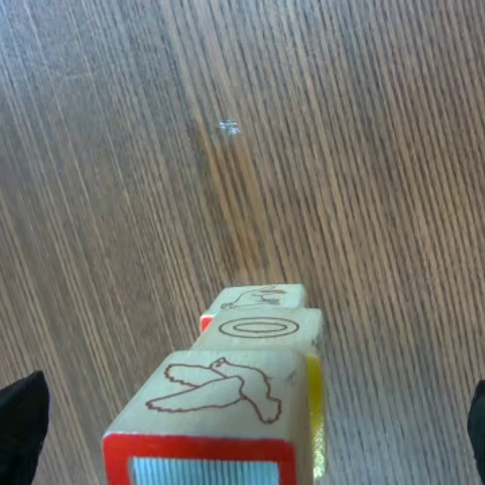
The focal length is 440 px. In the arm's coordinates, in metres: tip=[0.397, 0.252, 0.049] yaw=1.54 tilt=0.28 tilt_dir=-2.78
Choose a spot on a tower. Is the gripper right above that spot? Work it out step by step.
Tower: at (237, 371)
Going straight down, the gripper lands at: (277, 312)
Error right in the image ~ -0.002 m
Error up in the image ~ 0.013 m (measured in the arm's xy plane; from this camera angle, the point appears below the landing spot)
Image right, in the arm's axes = (cos(yaw), sin(yaw)) = (cos(1.54), sin(1.54)) = (0.031, 1.000)
Image up, in the arm's axes = (-sin(yaw), cos(yaw)) = (-1.000, 0.031)
Move = error right * image right + error up * image up = -0.002 * (0.031, 1.000) + 0.013 * (-1.000, 0.031) = (-0.013, -0.002) m
New position = tip + move = (0.397, 0.252) + (-0.013, -0.002) = (0.384, 0.250) m
Distance to move = sqrt((-0.013)**2 + (-0.002)**2) = 0.013 m
Lined up (within 0.02 m)? 0.013 < 0.02, so yes
